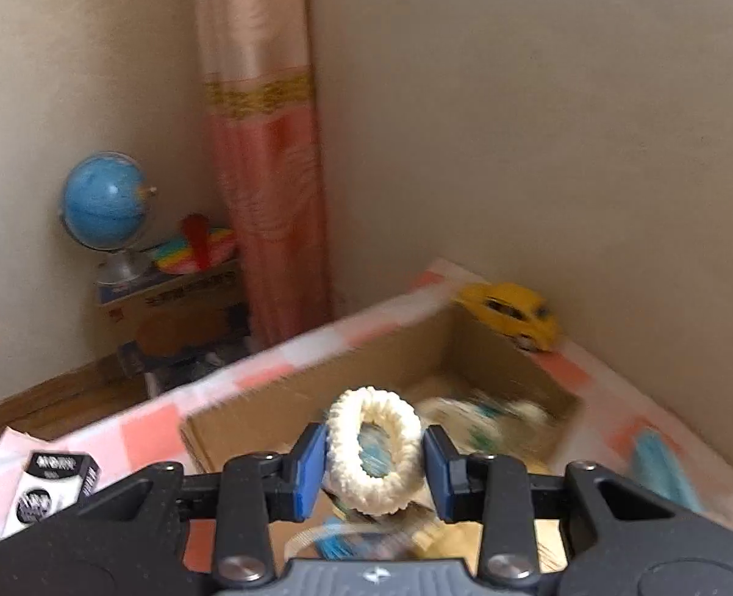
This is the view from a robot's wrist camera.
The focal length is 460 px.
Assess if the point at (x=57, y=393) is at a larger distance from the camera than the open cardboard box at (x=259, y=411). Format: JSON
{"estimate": true}
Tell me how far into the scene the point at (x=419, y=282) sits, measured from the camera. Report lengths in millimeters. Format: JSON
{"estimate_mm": 548}
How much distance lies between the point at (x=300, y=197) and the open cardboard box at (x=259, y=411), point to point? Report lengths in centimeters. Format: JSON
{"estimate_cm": 57}
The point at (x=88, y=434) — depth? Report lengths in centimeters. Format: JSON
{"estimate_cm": 33}
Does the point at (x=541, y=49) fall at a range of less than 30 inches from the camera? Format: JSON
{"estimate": true}
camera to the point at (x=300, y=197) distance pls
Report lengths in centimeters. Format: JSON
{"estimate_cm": 80}
